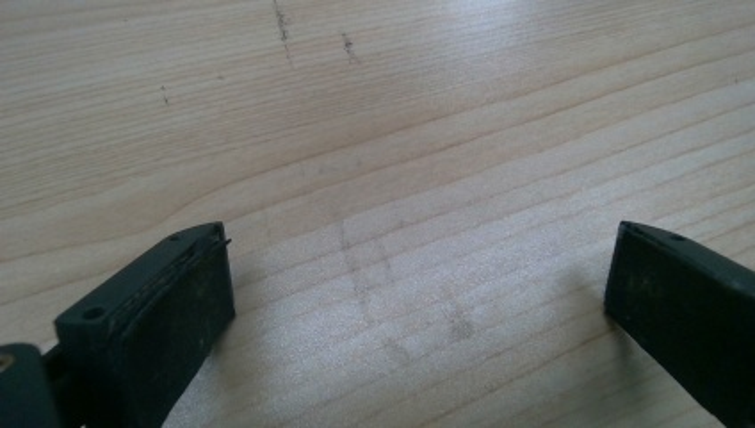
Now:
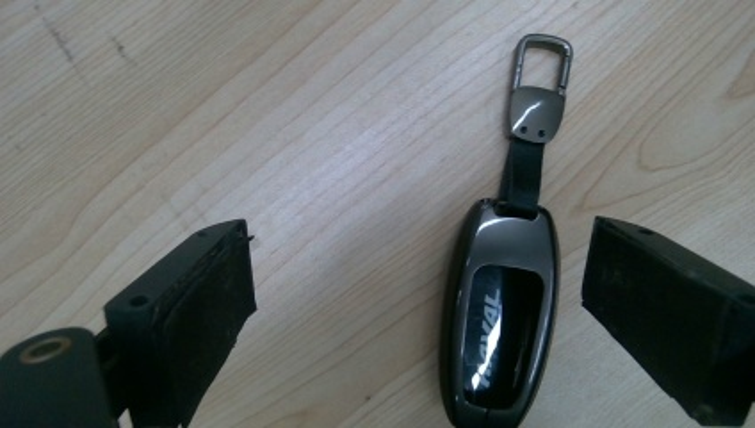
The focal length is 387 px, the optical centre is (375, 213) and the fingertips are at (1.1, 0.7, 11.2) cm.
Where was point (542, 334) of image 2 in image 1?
out of view
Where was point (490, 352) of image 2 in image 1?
out of view
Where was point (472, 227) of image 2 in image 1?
out of view
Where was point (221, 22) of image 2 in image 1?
[481, 52]
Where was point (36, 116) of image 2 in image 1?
[210, 77]
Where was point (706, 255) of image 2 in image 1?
out of view
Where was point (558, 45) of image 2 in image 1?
out of view
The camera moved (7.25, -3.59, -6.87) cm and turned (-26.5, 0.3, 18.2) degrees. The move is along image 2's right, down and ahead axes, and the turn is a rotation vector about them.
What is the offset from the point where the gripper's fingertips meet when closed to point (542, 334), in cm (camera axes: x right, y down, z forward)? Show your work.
Same point in image 1: out of view, so can't triangulate
Estimated depth: about 13.6 cm
Right of the camera = (x - centre x) * depth / focal length = (542 - 375) * 13.6 / 387 = 5.9 cm
Down from the camera = (y - centre y) * depth / focal length = (334 - 213) * 13.6 / 387 = 4.3 cm
From the fingertips = (right, down, depth) - fingertips = (5.9, 4.3, 13.6) - (1.1, 0.7, 11.2) = (4.8, 3.6, 2.4) cm
If I closed now, would that point be between the fingertips? no
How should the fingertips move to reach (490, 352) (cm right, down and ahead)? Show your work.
Same point in image 1: out of view, so can't triangulate
Estimated depth: about 13.8 cm
Right of the camera = (x - centre x) * depth / focal length = (490 - 375) * 13.8 / 387 = 4.1 cm
Down from the camera = (y - centre y) * depth / focal length = (352 - 213) * 13.8 / 387 = 5.0 cm
From the fingertips = (right, down, depth) - fingertips = (4.1, 5.0, 13.8) - (1.1, 0.7, 11.2) = (3.0, 4.3, 2.6) cm
If I closed now, would that point be between the fingertips? no
